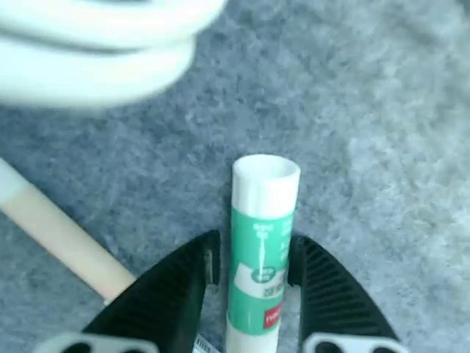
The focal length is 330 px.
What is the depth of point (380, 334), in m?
0.078
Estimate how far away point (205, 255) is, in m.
0.108
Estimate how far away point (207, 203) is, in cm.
11.2
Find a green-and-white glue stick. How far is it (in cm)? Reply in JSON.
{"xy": [265, 178], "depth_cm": 9.4}
